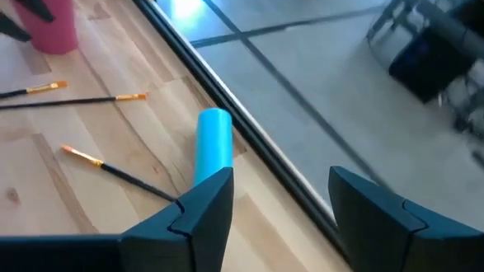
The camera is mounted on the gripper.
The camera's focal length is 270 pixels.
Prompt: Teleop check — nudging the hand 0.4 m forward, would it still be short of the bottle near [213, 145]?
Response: nope

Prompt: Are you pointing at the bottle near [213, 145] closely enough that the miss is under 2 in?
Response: nope

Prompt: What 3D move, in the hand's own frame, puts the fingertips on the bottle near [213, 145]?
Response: left: 0.075 m, down: 0.079 m, forward: 0.223 m

